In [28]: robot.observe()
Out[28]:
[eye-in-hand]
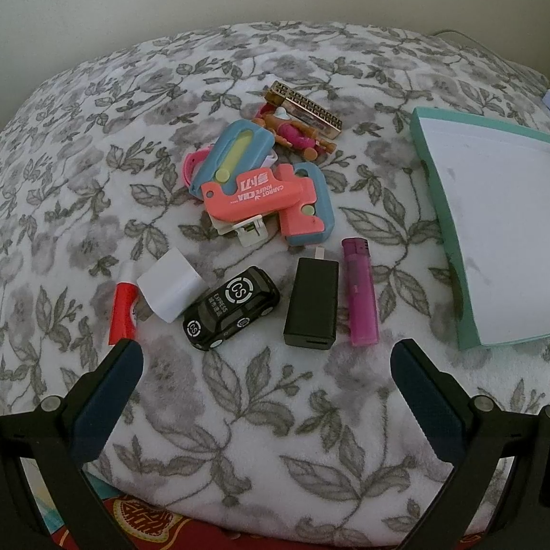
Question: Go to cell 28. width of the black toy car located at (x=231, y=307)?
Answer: 3.4 centimeters

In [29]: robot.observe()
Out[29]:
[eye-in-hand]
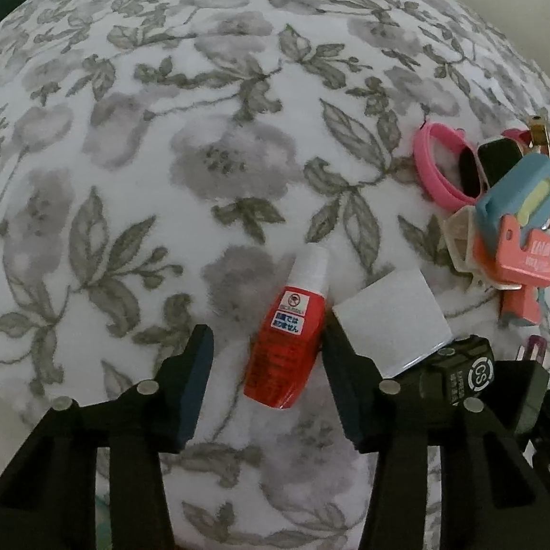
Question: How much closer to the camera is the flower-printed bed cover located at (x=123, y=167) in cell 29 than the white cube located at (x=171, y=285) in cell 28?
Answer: 4.8 centimeters

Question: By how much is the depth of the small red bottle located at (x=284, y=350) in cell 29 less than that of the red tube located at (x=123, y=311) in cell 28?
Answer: 8.9 centimeters

